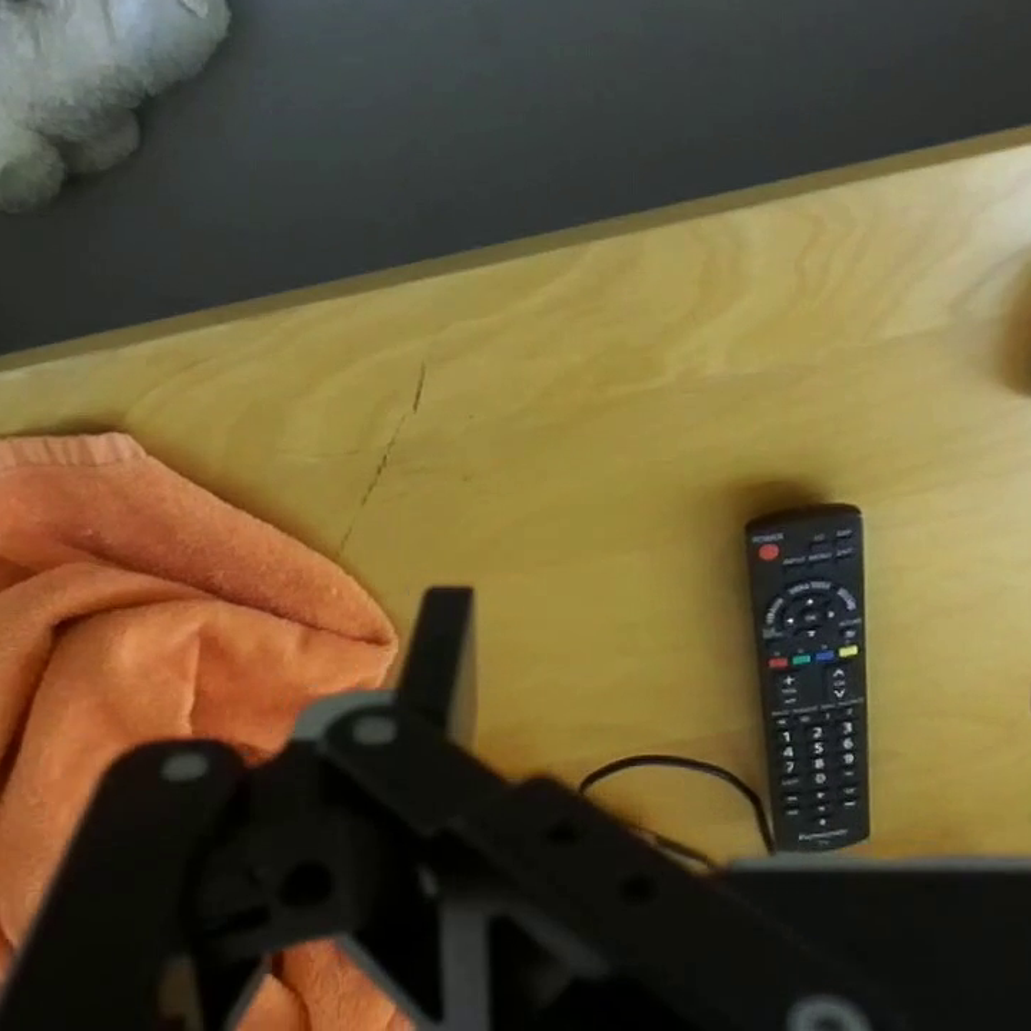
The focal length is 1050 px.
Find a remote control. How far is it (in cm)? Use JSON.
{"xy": [805, 546], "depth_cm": 44.7}
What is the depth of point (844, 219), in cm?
39.5
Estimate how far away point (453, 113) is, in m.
0.594
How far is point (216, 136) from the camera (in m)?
0.596
